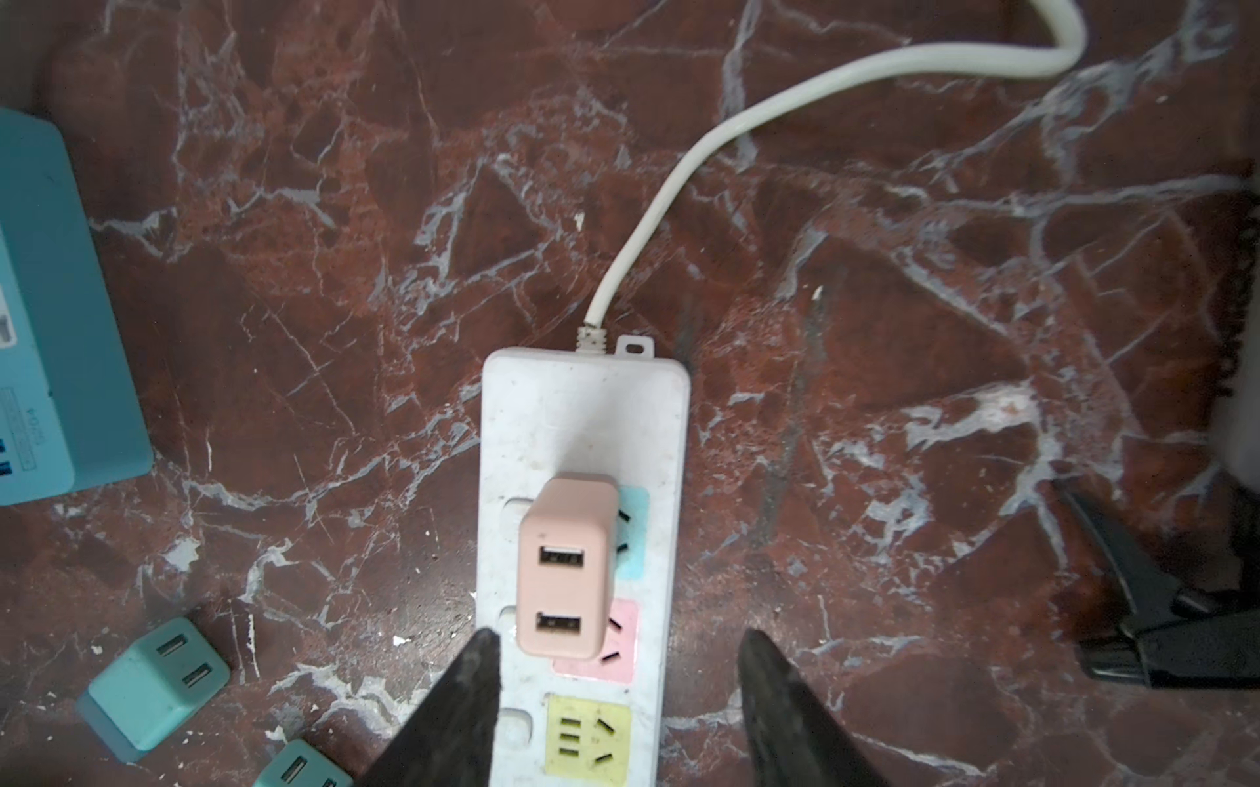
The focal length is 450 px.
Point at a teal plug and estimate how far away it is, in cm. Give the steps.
Position in the image: (168, 673)
Endpoints: (123, 654), (183, 723)
Span in the image = √((183 − 123)² + (723 − 654)²) = 91 px
True span ≈ 4.1 cm
Distance from the camera = focal length × true span / span in the image = 450 × 4.1 / 91 = 20.3 cm
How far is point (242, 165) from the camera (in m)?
0.20
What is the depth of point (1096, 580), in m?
0.18
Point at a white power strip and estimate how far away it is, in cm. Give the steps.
Position in the image: (575, 414)
Endpoints: (477, 558), (674, 563)
Span in the image = √((674 − 477)² + (563 − 558)²) = 197 px
True span ≈ 7.7 cm
Distance from the camera = focal length × true span / span in the image = 450 × 7.7 / 197 = 17.6 cm
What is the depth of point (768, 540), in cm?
19.5
